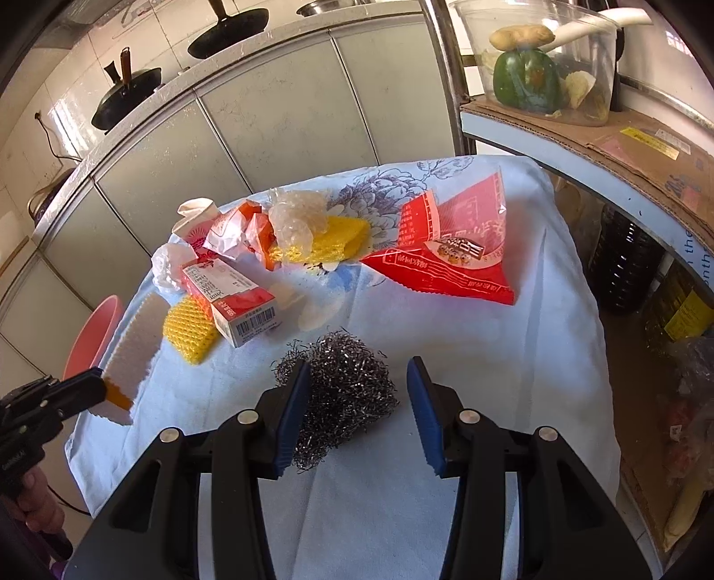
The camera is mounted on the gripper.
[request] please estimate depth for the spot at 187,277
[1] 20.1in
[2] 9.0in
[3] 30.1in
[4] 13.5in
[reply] [2] 9.0in
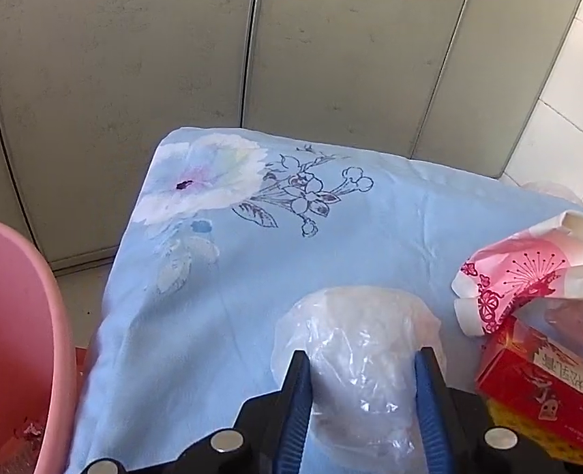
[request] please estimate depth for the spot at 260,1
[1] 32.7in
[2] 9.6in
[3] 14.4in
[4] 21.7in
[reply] [4] 21.7in
